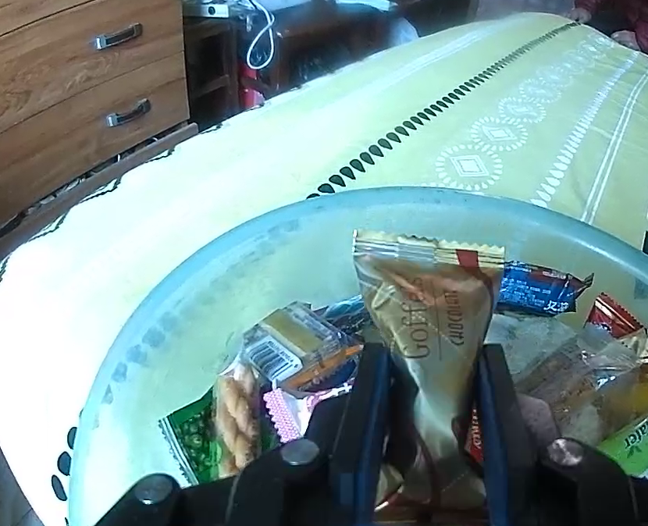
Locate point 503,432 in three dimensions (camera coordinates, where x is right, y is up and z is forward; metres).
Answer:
(0.031, -0.031, 0.078)

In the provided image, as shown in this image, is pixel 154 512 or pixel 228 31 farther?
pixel 228 31

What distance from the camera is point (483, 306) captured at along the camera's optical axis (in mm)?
113

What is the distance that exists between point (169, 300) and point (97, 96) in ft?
2.951

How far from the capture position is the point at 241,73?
4.155ft

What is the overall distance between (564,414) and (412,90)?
1.753 ft

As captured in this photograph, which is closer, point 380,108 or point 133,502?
point 133,502

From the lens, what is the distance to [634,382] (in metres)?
0.196

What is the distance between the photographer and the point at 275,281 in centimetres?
23.7

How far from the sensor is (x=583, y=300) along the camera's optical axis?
0.872 feet

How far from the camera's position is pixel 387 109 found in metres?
0.575

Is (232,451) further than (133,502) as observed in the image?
Yes

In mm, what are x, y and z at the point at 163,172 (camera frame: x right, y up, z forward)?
(-164, 87, 460)

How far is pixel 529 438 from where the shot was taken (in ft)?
0.247

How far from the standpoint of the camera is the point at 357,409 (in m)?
0.091

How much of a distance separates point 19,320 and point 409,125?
460 millimetres

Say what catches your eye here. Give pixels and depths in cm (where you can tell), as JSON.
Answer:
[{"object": "yellow patterned sheet", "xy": [548, 117], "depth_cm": 59.9}, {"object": "wooden dresser", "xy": [11, 62]}, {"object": "clear plastic bowl", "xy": [183, 279]}]

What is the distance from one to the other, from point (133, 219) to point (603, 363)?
14.95 inches
